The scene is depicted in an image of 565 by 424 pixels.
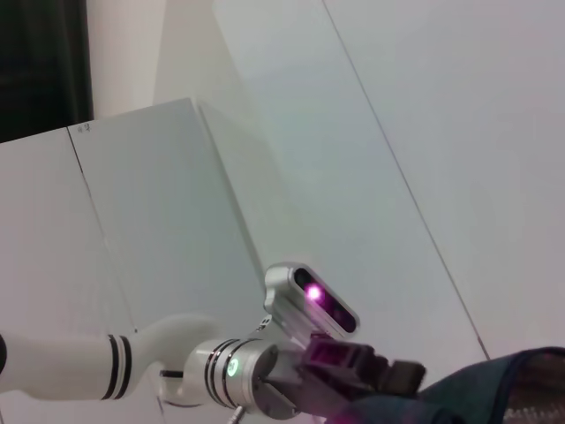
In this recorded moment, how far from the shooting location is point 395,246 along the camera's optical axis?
2.765 ft

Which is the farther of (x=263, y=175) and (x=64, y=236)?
(x=64, y=236)

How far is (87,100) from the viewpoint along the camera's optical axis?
3.650m

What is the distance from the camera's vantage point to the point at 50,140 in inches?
62.05

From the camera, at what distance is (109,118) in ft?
5.312

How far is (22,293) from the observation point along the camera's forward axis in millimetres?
1440

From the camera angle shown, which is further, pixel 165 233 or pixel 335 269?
pixel 165 233

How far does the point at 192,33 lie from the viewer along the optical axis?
1.483 m

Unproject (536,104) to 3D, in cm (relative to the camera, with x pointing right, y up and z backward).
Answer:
(25.5, 11.3, -55.5)

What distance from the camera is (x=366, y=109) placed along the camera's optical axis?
2.645ft

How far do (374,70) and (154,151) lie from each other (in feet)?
3.238

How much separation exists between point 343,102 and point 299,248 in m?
0.439

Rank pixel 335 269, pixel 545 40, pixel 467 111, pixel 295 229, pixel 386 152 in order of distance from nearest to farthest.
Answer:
pixel 545 40 → pixel 467 111 → pixel 386 152 → pixel 335 269 → pixel 295 229

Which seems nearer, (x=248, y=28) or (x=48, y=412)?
(x=248, y=28)

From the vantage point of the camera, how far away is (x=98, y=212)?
1534 millimetres

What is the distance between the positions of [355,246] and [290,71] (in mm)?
335

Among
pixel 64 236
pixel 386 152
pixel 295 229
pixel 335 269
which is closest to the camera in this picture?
pixel 386 152

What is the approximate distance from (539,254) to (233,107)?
3.009 ft

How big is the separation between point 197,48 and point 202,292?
68.0cm

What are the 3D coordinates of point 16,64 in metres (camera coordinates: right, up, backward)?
(-1.888, 1.036, -3.745)

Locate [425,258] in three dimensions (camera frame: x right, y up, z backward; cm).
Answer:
(20.1, -6.5, -78.9)

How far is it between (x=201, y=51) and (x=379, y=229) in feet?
2.748

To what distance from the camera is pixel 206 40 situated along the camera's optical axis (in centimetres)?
139.4
